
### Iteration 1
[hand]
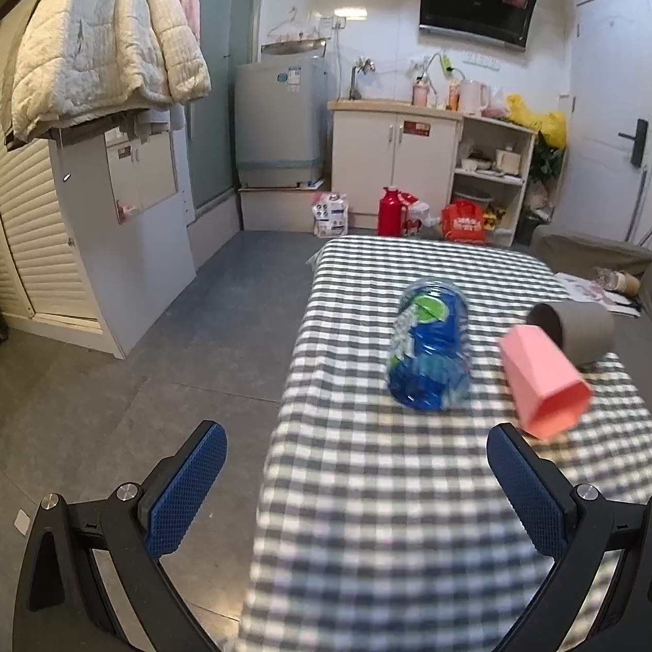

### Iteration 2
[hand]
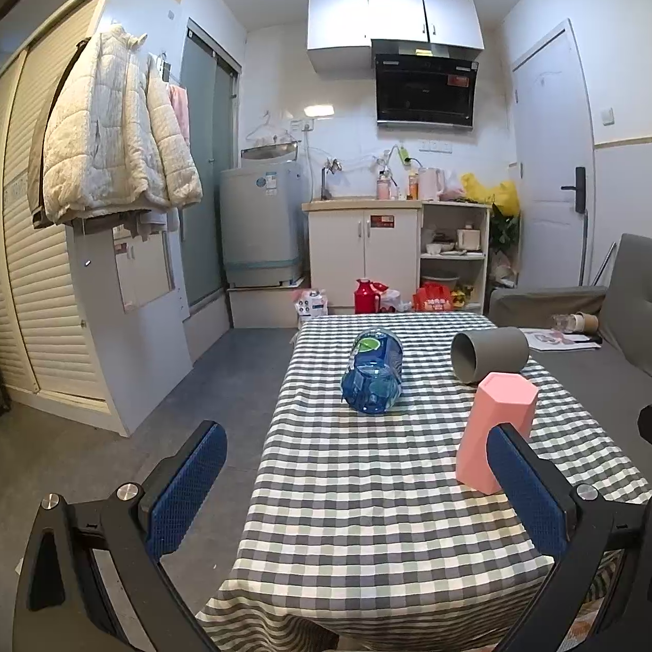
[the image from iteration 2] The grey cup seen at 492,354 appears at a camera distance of 38.8 cm.
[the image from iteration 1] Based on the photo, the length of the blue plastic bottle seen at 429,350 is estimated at 11.6 cm.
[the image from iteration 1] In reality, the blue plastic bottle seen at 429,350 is 5.8 cm wide.
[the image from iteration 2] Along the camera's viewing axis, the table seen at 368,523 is 22.1 cm out.
